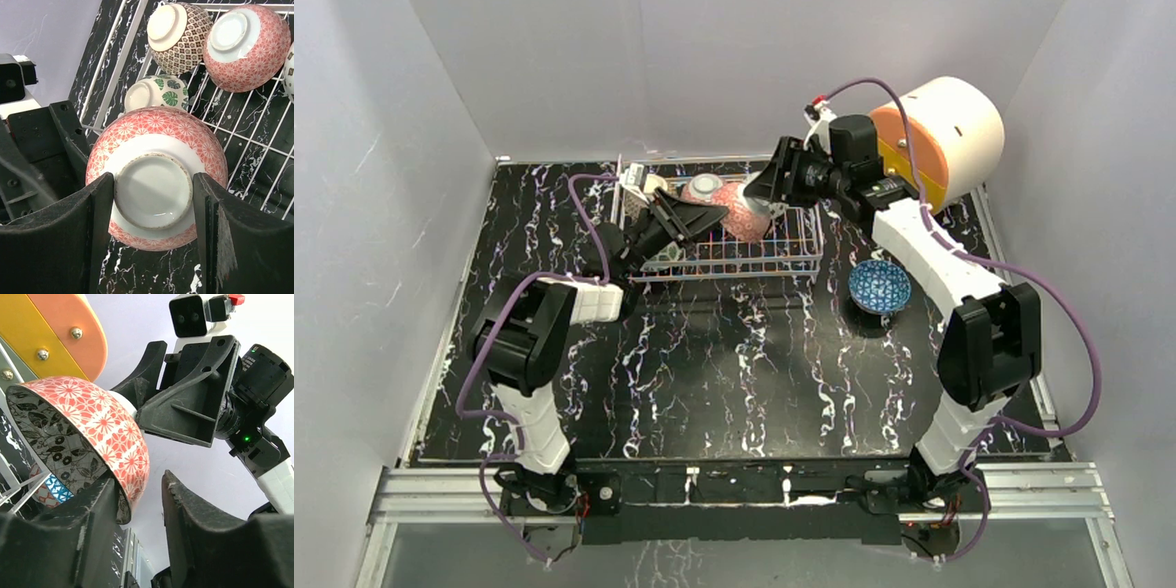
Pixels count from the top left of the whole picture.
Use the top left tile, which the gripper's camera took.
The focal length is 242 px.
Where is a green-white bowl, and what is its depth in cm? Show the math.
Position in the image: (156, 92)
Edge pixels: (126, 93), (187, 93)
Span in the image = 187 − 126 = 61 px
True span ≈ 9.8 cm
Depth = focal length × true span ÷ span in the image = 242 × 9.8 ÷ 61 = 38.9 cm
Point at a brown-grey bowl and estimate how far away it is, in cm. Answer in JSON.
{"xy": [177, 34], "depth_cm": 34.7}
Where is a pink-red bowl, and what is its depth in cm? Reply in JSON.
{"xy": [156, 138], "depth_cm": 15.3}
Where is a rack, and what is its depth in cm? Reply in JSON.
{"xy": [278, 166], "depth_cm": 33.2}
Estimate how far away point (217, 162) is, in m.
0.163
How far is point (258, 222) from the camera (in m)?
0.071
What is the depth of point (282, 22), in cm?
28.7
